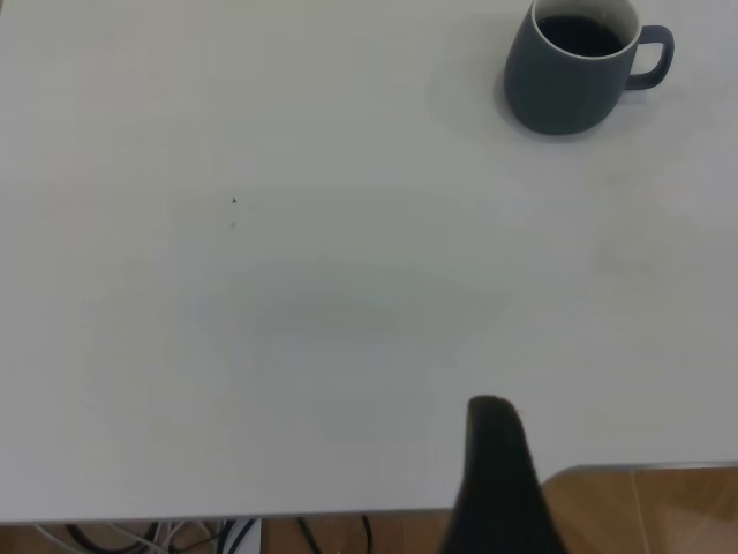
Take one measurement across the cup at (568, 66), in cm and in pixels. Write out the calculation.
Actual size ≈ 13.1 cm
Edge pixels: (505, 66), (669, 66)
Size in pixels = 669 − 505 = 164 px
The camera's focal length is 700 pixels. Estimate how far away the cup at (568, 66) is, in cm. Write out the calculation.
Distance = focal length × actual size ÷ size in pixels = 700 × 13.1 ÷ 164 = 55.9 cm
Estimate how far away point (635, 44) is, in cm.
50.5
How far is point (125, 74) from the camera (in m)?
0.59
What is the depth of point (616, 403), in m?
0.48
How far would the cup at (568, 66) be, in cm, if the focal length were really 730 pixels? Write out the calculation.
Distance = focal length × actual size ÷ size in pixels = 730 × 13.1 ÷ 164 = 58.3 cm
